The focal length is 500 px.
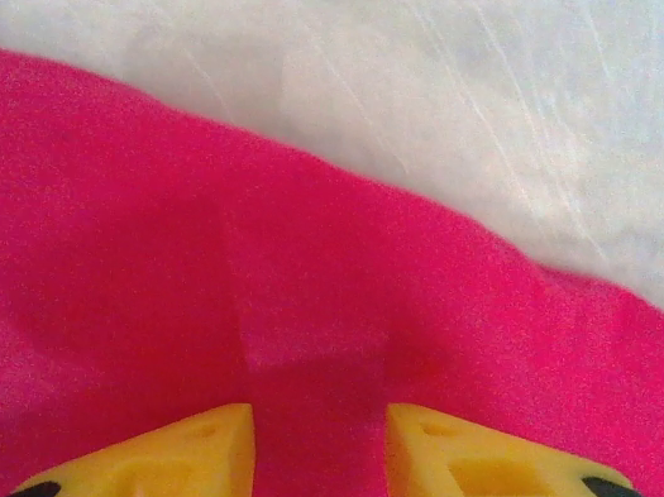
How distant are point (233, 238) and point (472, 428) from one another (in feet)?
0.172

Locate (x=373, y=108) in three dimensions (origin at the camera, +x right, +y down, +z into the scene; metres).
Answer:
(0.009, -0.030, 0.105)

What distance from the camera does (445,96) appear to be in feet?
0.356

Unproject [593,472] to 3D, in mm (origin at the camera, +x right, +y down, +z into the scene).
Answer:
(34, 29, 66)

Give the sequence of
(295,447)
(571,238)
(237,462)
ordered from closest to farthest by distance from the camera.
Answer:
(237,462), (295,447), (571,238)

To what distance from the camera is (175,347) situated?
0.310ft

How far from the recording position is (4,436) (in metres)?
0.090

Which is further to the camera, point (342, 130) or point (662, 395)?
point (662, 395)

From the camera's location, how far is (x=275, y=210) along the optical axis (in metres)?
0.093

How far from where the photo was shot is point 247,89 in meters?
0.098

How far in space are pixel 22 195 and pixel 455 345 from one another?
87 mm

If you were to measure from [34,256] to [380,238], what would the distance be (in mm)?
63

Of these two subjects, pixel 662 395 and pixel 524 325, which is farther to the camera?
pixel 662 395

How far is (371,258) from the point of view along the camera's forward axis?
9.7cm

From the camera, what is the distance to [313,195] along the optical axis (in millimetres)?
94

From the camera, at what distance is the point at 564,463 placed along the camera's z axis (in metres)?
0.068

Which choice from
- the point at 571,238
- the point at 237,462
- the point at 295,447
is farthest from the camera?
the point at 571,238

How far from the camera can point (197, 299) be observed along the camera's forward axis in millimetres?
94

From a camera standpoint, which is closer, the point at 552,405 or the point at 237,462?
the point at 237,462

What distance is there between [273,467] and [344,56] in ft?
0.283

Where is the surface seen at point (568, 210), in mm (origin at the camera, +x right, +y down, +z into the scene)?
(59, -9, 124)

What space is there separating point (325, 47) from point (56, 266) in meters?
0.066

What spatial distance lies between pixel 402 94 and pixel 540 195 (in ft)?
0.142
